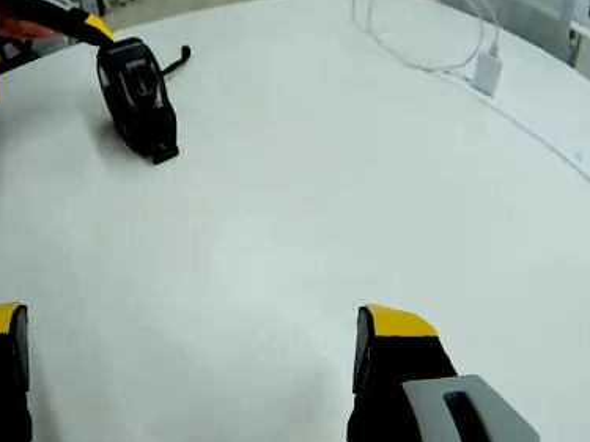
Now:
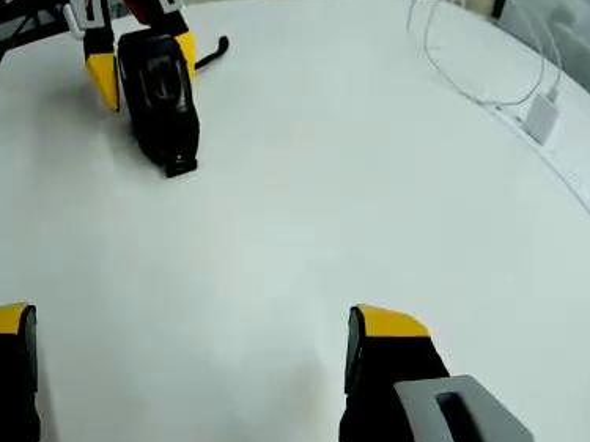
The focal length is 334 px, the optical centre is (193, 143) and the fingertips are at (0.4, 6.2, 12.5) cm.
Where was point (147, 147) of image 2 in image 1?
[131, 140]
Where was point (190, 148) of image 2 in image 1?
[170, 137]
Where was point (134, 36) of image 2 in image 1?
[111, 48]
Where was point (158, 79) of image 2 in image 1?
[137, 78]
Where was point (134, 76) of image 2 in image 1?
[115, 78]
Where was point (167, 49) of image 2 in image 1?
[141, 54]
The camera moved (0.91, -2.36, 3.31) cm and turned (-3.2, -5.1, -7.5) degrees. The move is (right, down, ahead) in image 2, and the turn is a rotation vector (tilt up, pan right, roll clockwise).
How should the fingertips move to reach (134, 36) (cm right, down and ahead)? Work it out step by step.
Match in image 1: (111, 48)
Lens distortion: too large to triangulate
Depth by eye ≈ 23.8 cm
Right of the camera ≈ -4.4 cm
Down from the camera ≈ -8.0 cm
From the fingertips = (right, down, depth) - fingertips = (-4.4, -8.0, 23.8) - (0.4, 6.2, 12.5) = (-4.8, -14.2, 11.3) cm
Between the fingers? no
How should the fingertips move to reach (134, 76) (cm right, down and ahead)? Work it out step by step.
Match in image 1: (115, 78)
Lens distortion: too large to triangulate
Depth by eye ≈ 22.5 cm
Right of the camera ≈ -4.1 cm
Down from the camera ≈ -4.7 cm
From the fingertips = (right, down, depth) - fingertips = (-4.1, -4.7, 22.5) - (0.4, 6.2, 12.5) = (-4.5, -10.9, 10.0) cm
Between the fingers? no
